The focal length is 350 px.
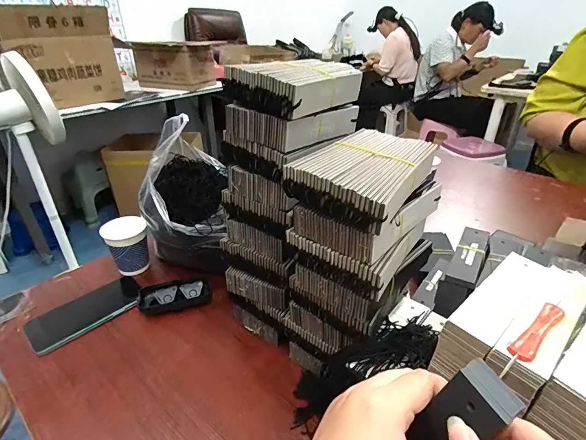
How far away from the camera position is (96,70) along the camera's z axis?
166.0 cm

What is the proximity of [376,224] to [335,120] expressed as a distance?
168mm

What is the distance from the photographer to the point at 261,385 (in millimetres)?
444

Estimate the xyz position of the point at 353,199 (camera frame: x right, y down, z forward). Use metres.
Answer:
(0.050, -0.017, 0.286)

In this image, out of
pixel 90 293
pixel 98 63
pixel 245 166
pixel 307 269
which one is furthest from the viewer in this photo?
pixel 98 63

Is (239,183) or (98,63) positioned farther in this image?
(98,63)

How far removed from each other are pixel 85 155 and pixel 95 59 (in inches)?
23.35

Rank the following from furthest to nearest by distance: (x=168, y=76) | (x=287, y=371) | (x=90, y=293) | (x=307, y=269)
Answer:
(x=168, y=76), (x=90, y=293), (x=287, y=371), (x=307, y=269)

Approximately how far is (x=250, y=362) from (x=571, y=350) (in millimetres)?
357

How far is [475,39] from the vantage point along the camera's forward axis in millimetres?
2336

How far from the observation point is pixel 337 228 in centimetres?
31.5

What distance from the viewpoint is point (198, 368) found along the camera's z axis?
0.458 m

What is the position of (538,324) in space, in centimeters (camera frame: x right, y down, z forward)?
(17.5, 7.4, 24.7)

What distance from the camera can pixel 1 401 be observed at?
34.07 inches

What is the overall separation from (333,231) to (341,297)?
0.254 ft

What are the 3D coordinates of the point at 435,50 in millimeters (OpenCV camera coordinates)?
(1007, -1192, 2445)

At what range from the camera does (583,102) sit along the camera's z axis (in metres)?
1.060

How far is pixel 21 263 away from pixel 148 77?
4.056ft

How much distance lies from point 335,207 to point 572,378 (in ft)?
0.638

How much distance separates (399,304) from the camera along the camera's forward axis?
419mm

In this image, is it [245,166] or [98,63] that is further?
[98,63]

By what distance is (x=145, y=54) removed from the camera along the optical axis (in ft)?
6.414
